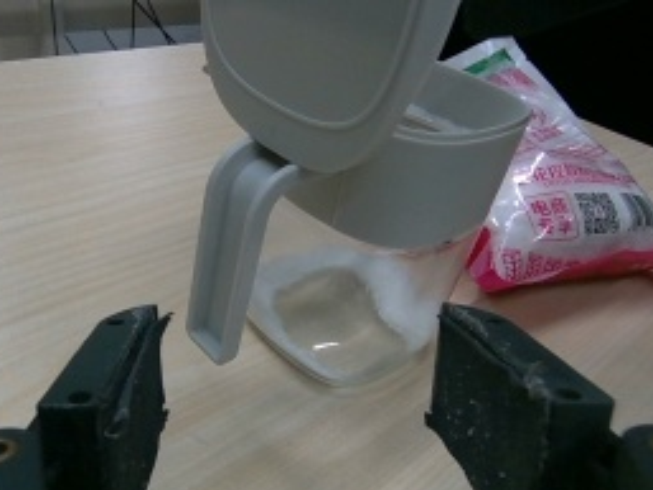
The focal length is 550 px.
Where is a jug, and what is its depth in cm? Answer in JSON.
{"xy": [384, 135], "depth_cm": 12.9}
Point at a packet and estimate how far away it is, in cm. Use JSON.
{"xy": [575, 224], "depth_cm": 25.9}
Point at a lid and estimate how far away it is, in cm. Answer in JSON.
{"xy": [318, 62], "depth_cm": 13.3}
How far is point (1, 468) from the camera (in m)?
0.065
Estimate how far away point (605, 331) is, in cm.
26.5
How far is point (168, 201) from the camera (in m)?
0.306
